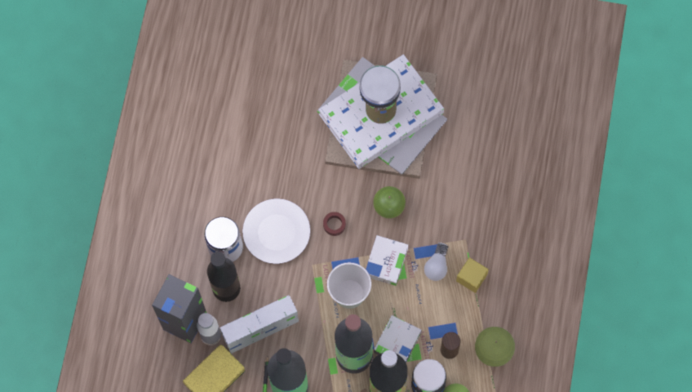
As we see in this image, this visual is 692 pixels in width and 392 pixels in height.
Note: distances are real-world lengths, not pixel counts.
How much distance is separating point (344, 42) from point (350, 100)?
171 millimetres

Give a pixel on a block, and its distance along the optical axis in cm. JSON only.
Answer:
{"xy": [472, 275], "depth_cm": 385.8}

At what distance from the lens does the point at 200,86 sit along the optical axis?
13.277 feet

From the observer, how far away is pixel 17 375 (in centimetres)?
454.3

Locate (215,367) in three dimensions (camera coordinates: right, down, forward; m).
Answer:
(-0.272, 0.355, 3.825)

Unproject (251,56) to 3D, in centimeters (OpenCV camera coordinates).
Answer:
(-20.8, -30.7, 406.6)

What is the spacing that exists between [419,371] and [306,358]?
0.858ft

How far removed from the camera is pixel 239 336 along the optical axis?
3.785m

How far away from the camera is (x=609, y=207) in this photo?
15.271ft

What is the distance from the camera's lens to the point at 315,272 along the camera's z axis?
3914 millimetres

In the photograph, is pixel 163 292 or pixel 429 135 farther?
pixel 429 135

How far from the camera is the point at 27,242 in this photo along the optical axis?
15.241 feet

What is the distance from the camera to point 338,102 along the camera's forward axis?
156.18 inches

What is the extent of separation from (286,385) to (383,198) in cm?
48.9

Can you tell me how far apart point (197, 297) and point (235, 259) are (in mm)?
211

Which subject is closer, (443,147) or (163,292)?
(163,292)

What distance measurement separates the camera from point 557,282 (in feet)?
12.804

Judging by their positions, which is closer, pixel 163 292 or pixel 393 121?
pixel 163 292
